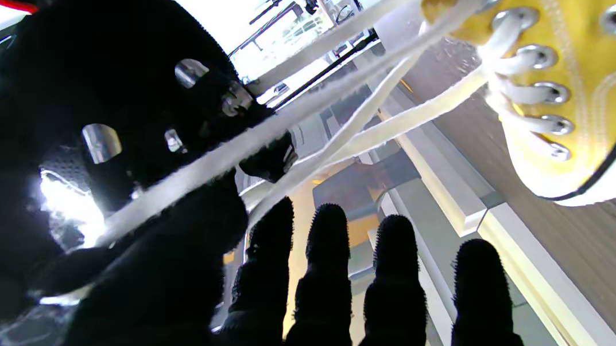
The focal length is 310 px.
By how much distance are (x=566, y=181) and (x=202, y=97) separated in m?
0.152

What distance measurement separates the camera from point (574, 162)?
11.9 centimetres

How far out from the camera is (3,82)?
0.350 feet

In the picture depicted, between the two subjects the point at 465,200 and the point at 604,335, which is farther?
the point at 465,200

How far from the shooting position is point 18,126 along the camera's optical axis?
106 millimetres

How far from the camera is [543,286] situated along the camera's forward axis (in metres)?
0.382

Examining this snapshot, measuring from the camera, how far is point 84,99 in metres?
0.110

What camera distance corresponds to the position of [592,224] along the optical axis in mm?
244

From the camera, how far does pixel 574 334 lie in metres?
0.336

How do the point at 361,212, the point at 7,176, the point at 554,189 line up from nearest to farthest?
1. the point at 7,176
2. the point at 554,189
3. the point at 361,212

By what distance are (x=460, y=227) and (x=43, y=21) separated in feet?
1.821

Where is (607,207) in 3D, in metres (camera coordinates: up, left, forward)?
(-0.024, -0.210, 0.209)

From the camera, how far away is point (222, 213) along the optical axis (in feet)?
0.266

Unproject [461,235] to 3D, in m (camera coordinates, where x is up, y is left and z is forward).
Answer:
(-0.104, -0.257, 0.511)

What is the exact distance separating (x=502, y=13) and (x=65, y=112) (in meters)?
0.139

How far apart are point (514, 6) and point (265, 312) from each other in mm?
113

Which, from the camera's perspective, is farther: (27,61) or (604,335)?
(604,335)

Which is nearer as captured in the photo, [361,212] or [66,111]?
[66,111]

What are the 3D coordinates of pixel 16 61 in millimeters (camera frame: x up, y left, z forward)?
(37, 97, 107)

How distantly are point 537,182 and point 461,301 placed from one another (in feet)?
0.296

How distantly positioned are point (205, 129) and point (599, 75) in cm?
12.2

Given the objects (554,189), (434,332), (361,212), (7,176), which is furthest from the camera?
(361,212)

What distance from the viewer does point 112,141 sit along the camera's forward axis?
0.105 m
